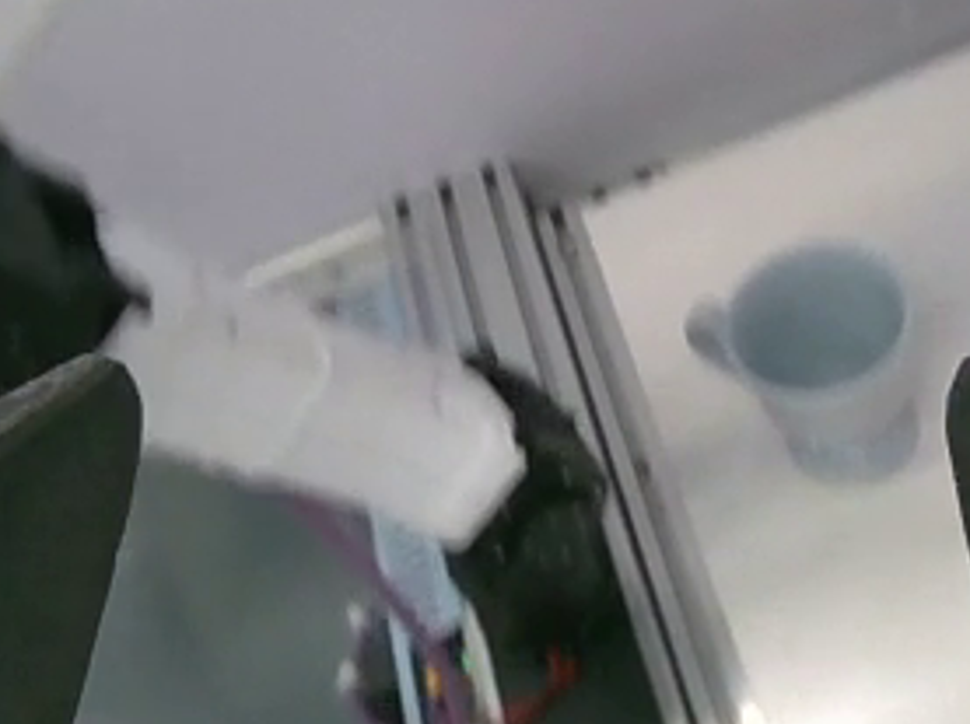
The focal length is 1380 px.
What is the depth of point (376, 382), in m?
0.500
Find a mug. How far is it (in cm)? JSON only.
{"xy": [821, 327], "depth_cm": 65.7}
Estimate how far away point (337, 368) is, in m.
0.485
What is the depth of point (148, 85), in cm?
77.8
